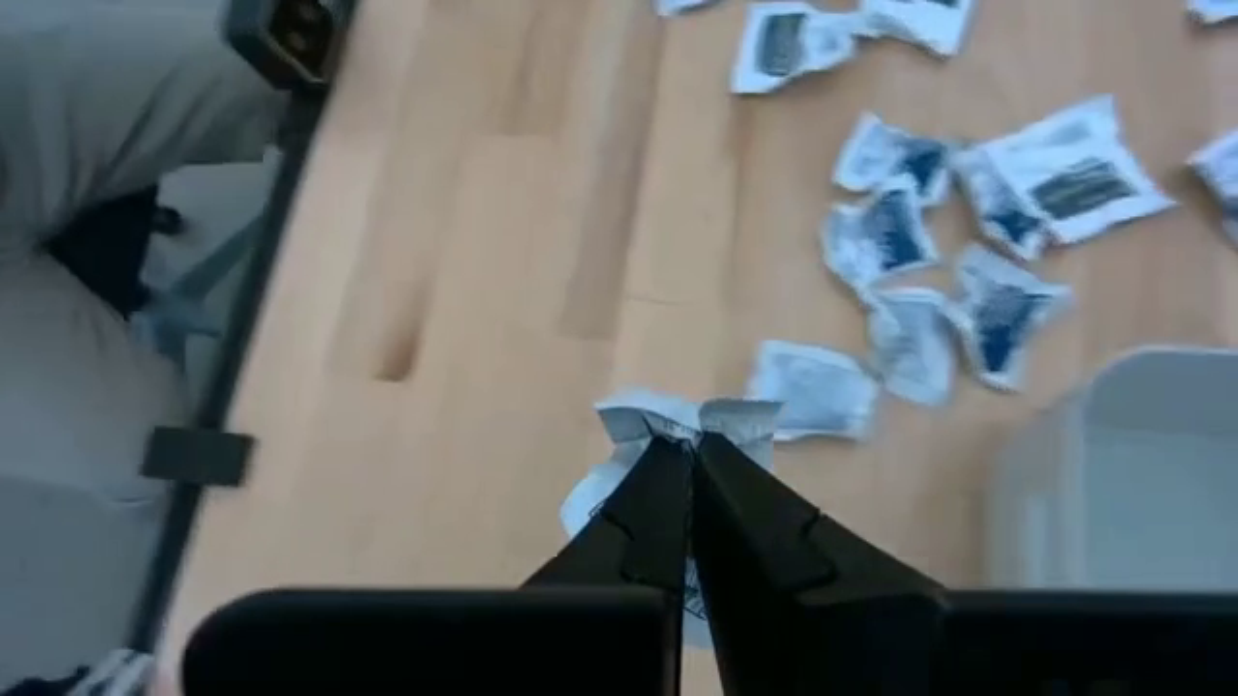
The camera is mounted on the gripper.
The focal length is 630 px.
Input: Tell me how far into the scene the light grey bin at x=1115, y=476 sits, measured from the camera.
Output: 8.9 in
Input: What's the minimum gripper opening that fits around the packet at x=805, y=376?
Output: 1.9 in
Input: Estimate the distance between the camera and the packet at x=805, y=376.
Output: 9.9 in
